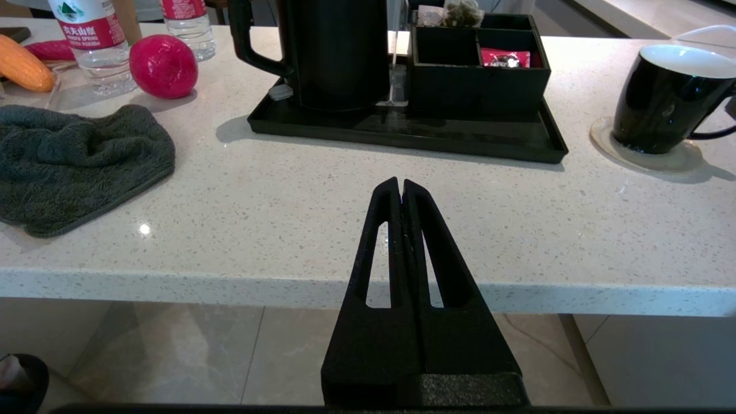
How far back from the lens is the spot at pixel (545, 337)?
approximately 45.8 in

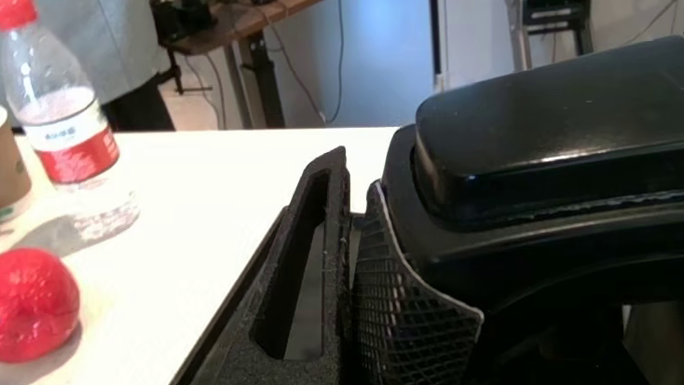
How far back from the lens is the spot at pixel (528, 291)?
approximately 2.7 in

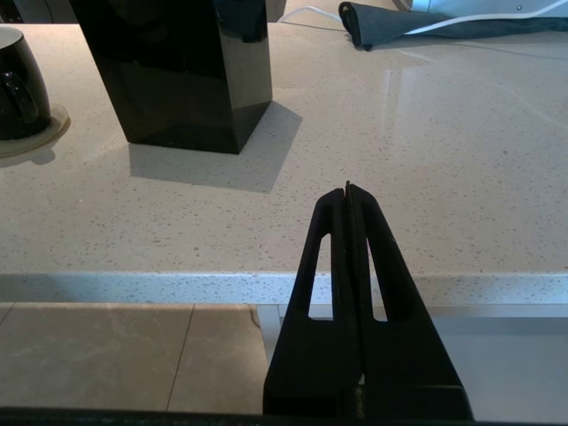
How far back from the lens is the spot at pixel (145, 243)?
approximately 12.0 in

